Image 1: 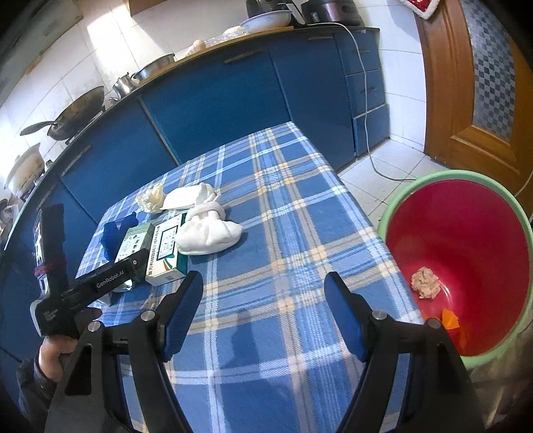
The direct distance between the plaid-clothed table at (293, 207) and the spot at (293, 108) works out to 26.6 in.
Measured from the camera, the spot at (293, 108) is 28.8 in away.
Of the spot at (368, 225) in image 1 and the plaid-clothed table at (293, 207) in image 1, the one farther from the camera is the plaid-clothed table at (293, 207) in image 1.
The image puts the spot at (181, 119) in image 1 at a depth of 21.9 in.
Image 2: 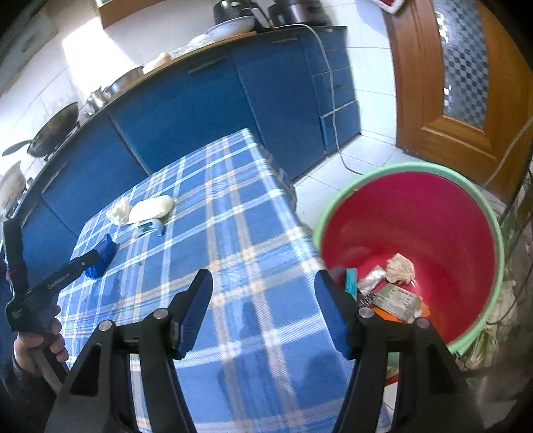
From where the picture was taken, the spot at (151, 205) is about 11.3 in away.
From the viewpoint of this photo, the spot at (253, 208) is 9.3 in away.
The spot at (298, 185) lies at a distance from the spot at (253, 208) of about 35.3 in.
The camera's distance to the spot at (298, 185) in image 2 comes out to 43.1 in.
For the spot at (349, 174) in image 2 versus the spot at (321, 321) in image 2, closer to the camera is the spot at (321, 321) in image 2.
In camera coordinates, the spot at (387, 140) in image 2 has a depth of 43.3 in.
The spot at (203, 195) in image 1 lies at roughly 8.9 in from the camera.
